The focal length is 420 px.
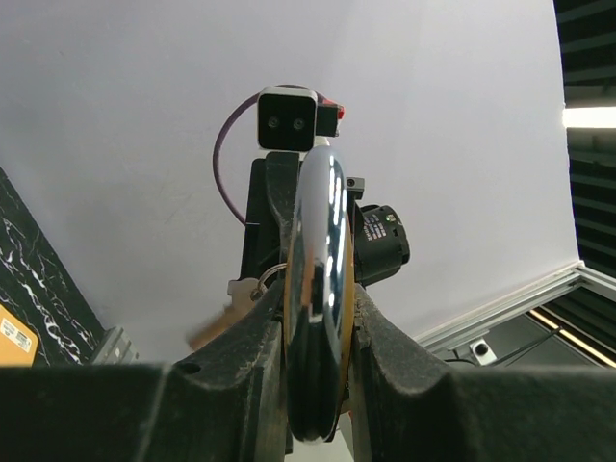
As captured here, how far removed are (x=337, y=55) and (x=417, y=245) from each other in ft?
1.266

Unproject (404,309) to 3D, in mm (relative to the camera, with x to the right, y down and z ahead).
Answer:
(203, 164, 862)

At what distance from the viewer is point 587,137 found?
7.768 ft

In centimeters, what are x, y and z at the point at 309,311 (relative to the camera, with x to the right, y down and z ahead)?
(0.0, 1.9, 9.6)

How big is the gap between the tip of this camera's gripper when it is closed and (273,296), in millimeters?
34

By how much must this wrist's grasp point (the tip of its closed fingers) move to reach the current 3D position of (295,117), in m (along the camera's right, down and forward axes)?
(-0.013, -0.101, 0.152)

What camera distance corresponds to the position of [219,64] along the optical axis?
67.9 cm

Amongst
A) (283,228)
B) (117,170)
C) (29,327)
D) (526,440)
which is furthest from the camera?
(117,170)

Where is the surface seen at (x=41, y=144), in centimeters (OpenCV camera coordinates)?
(-42.2, -13.7, 67.2)

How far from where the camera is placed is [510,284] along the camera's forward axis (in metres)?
0.889

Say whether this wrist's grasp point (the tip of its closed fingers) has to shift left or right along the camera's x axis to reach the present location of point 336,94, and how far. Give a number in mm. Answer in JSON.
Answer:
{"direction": "right", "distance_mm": 46}

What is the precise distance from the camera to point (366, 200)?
0.776 m

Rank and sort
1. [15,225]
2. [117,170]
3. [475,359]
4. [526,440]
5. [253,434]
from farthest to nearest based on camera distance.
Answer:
[475,359]
[117,170]
[15,225]
[253,434]
[526,440]

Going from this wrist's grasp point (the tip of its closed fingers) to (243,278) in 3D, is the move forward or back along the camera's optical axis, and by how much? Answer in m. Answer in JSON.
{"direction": "forward", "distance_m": 0.124}

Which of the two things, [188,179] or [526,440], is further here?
[188,179]

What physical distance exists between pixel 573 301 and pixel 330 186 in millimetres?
3793

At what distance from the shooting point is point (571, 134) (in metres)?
2.479

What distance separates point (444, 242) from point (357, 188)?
0.586 meters

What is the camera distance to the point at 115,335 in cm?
75.5

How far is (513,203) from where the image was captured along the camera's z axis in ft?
2.702

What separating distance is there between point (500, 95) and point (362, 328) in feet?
2.568

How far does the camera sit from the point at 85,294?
729 mm

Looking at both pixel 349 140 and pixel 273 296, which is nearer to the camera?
pixel 273 296

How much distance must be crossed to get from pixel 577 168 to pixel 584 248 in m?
0.671

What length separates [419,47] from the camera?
70.4 cm

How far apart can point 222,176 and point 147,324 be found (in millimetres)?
314
